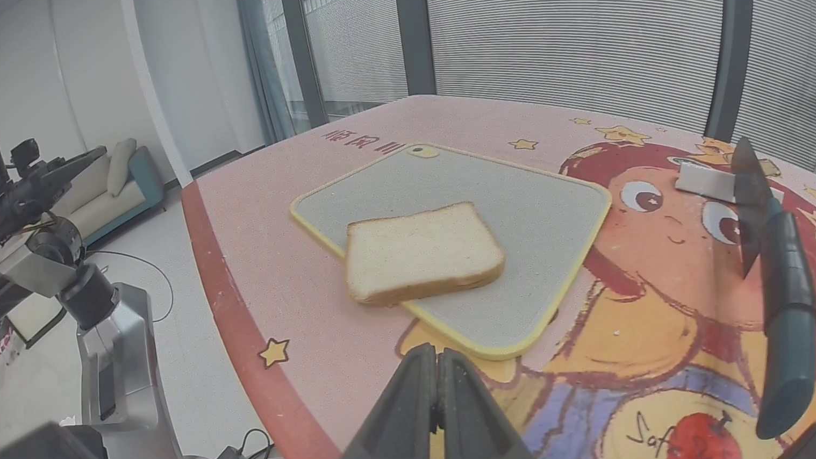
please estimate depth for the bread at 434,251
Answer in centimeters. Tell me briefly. In this image, the depth of the bread at 434,251 is roughly 17.9 centimeters.
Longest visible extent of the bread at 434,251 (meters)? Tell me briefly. Based on the photo, the length of the bread at 434,251 is estimated at 0.099 meters.
